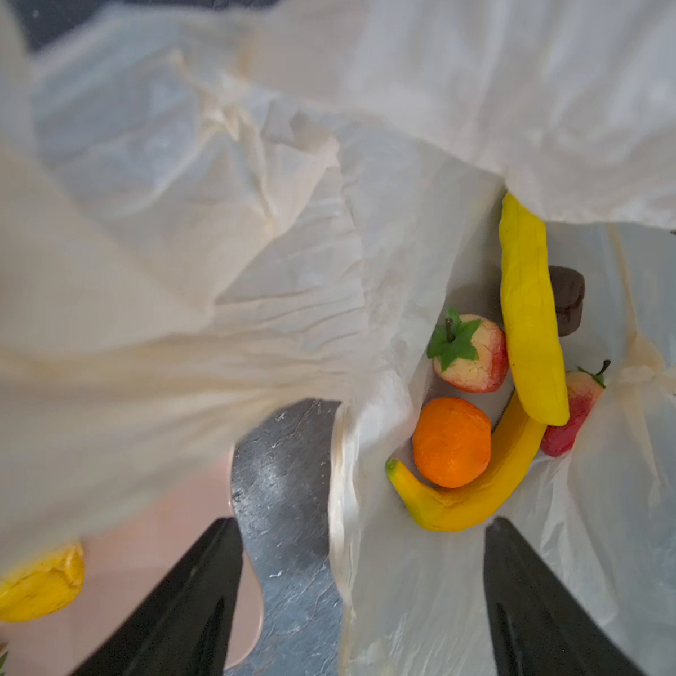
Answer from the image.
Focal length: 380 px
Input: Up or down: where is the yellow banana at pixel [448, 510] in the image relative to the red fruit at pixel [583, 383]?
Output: down
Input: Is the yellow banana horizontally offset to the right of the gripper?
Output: yes
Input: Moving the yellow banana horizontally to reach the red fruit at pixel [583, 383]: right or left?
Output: right
